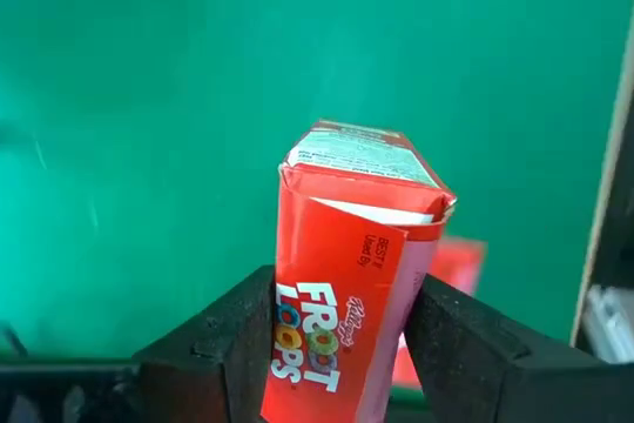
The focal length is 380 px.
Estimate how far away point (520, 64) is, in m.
0.284
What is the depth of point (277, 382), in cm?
9.7
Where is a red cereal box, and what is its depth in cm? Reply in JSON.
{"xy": [350, 254], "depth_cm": 8.1}
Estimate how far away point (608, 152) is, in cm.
29.3
